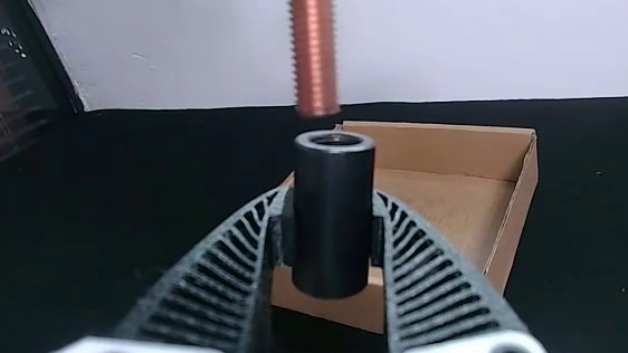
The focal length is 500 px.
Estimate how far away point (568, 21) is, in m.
0.477
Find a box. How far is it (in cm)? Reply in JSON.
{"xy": [465, 177], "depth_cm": 42.3}
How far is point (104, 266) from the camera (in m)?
0.392
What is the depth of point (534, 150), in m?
0.375
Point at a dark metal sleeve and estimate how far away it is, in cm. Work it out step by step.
Pixel: (336, 160)
Edge pixels: (329, 298), (335, 132)
Span in the image = sqrt((335 - 329)**2 + (298 - 132)**2) = 166 px
Actual span ~ 4.0 cm
Depth = focal length * actual span / span in the image = 500 * 4.0 / 166 = 12.0 cm
